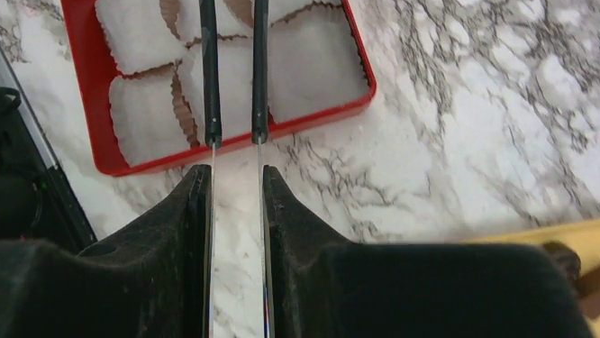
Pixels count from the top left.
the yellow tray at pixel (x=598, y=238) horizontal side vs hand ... right
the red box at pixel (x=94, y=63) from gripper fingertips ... 211 mm
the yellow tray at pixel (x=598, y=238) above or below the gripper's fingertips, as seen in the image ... below
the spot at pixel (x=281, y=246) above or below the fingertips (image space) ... below
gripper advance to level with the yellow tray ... 24 mm
